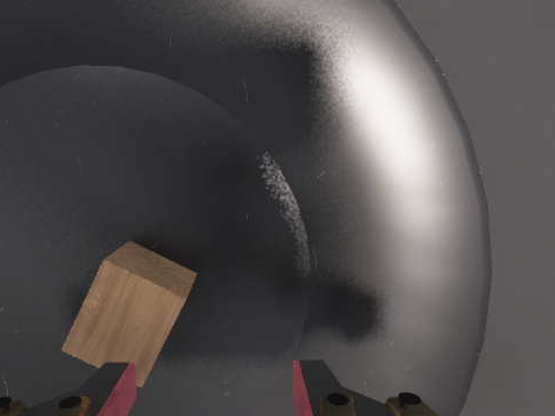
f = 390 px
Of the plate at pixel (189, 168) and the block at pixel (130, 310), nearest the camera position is the block.
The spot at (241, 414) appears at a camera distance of fourteen centimetres.
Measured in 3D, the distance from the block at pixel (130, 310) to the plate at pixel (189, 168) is five centimetres.
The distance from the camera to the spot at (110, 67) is twelve centimetres.
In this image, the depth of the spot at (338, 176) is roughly thirteen centimetres.
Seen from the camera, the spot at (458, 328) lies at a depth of thirteen centimetres.
